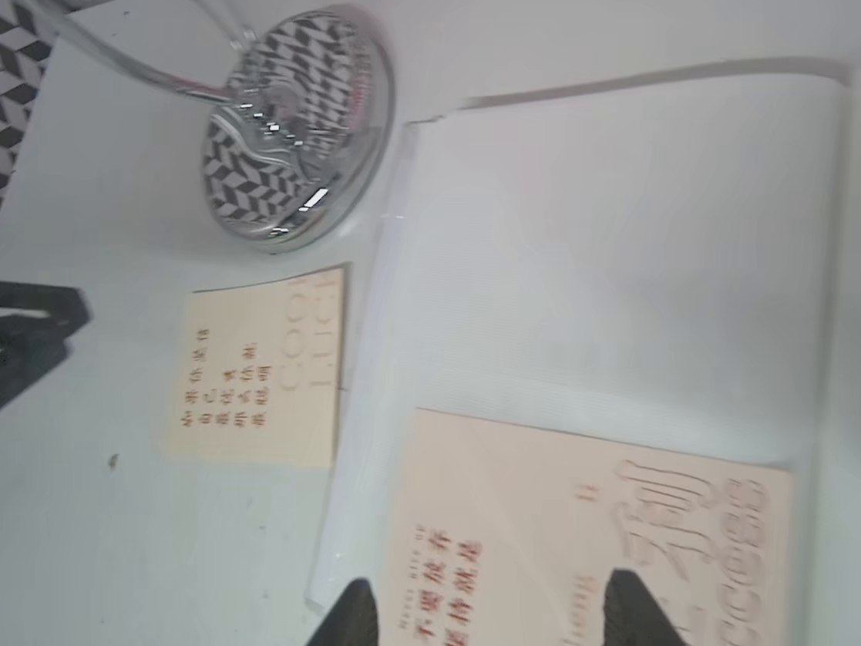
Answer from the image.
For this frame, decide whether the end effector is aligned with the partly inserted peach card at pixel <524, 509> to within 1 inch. no
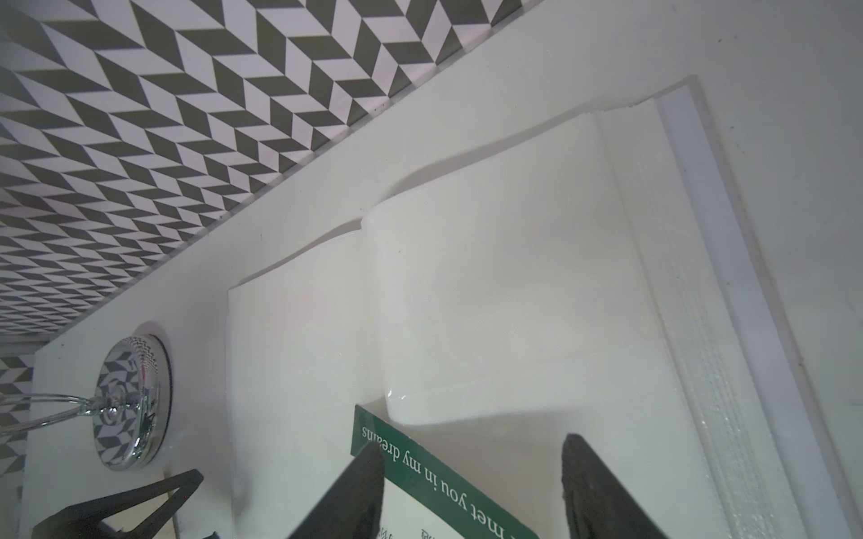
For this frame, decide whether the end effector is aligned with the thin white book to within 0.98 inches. no
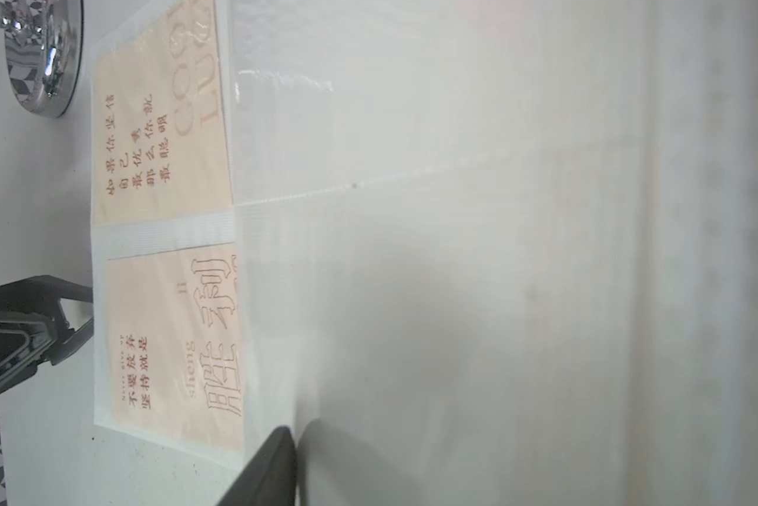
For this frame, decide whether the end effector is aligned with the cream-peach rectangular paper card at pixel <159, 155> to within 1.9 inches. no
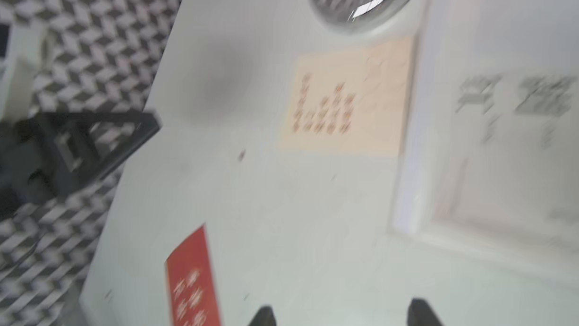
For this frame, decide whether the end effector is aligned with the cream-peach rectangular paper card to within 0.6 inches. no
